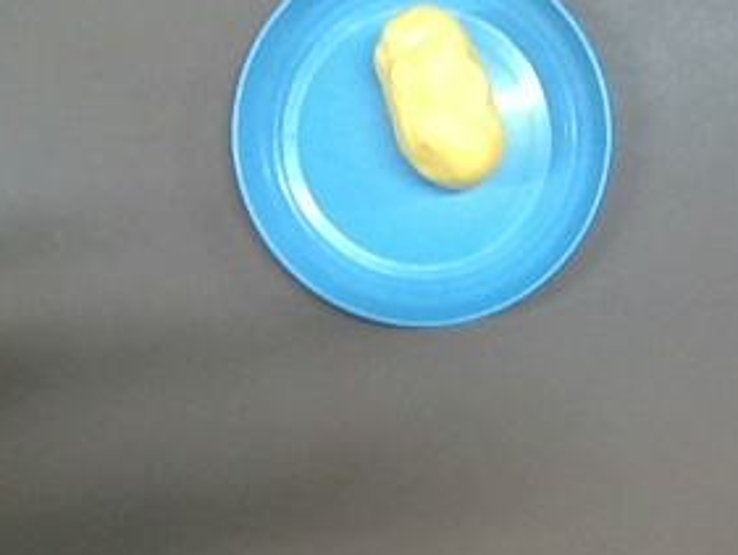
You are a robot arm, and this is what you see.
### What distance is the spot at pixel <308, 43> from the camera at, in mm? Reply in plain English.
Its depth is about 548 millimetres.

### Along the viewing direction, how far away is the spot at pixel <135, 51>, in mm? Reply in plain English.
569 millimetres.

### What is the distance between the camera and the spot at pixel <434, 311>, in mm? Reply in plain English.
Roughly 548 millimetres.

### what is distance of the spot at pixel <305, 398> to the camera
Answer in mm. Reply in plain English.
About 576 millimetres from the camera.

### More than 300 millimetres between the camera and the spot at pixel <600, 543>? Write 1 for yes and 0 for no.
1

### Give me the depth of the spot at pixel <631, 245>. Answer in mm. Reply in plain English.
Around 546 millimetres.

